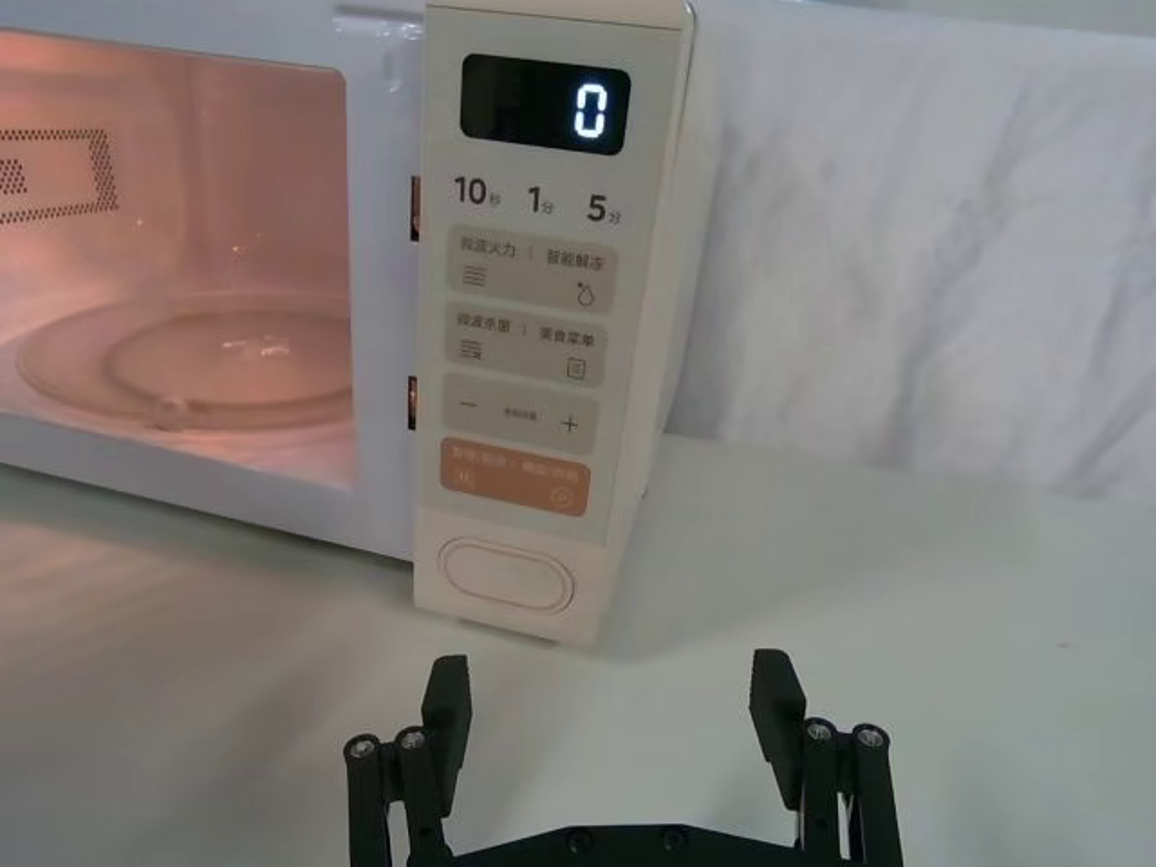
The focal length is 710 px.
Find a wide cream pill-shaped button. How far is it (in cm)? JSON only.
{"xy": [508, 578], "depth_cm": 29.2}
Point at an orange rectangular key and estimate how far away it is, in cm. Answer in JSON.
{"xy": [519, 477], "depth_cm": 27.1}
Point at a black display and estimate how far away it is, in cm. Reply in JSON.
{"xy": [544, 102], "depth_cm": 21.6}
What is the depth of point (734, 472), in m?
0.505
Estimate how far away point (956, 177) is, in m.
0.515
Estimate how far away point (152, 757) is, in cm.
24.3
